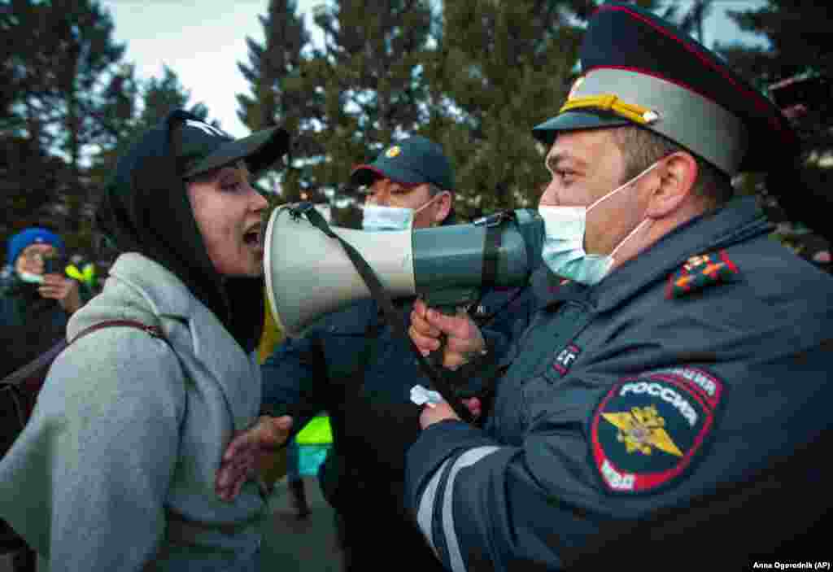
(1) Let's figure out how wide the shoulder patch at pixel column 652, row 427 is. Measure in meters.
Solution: roughly 0.084 meters
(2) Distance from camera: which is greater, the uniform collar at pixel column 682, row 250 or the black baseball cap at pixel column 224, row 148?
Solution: The black baseball cap is deeper.
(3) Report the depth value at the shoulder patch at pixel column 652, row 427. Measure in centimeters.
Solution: The depth is 45.0 centimeters.
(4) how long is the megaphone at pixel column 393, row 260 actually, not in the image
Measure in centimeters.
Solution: It measures roughly 30.1 centimeters.
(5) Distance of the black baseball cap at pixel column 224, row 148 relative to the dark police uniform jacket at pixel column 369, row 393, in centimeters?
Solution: Around 38.1 centimeters, point to point.
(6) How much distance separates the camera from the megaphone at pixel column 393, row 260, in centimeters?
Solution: It's about 64.0 centimeters away.
